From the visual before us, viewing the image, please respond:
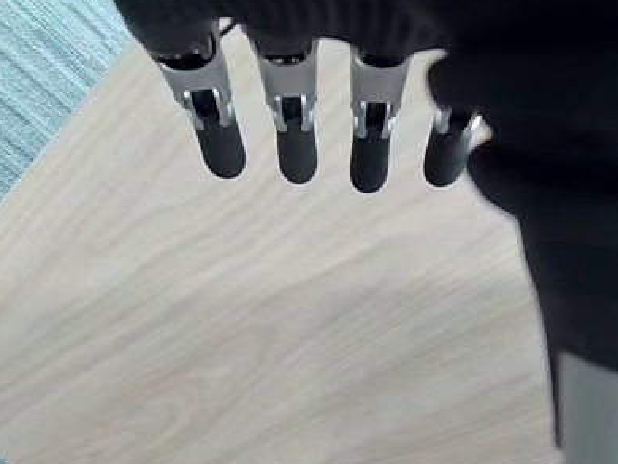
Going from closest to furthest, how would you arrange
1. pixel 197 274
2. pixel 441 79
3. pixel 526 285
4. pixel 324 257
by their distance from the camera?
1. pixel 441 79
2. pixel 526 285
3. pixel 324 257
4. pixel 197 274

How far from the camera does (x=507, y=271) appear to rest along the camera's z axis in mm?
267

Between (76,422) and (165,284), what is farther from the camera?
(76,422)

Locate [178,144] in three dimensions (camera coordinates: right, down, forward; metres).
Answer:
(-0.076, -0.050, 0.295)

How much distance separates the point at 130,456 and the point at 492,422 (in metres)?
0.294

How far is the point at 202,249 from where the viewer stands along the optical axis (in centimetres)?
31.5

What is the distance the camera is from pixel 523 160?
0.058 metres

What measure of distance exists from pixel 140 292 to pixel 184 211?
73 mm

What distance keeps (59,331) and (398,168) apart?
278 mm

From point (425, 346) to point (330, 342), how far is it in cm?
6.0

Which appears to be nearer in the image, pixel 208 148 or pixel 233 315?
pixel 208 148

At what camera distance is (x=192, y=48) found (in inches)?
4.15

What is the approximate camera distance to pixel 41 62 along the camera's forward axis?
840mm

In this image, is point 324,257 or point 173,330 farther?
point 173,330

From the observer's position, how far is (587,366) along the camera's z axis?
64 mm

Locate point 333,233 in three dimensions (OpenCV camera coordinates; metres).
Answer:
(0.014, 0.001, 0.289)

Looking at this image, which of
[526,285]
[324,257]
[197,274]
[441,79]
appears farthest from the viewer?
[197,274]

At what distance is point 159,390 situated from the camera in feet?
1.201

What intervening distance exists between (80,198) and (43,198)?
1.09 inches

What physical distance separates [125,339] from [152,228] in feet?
0.310

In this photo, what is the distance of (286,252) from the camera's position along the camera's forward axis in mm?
301

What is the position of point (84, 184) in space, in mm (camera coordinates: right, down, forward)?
(-141, -29, 319)

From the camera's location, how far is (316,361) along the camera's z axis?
32.0 cm
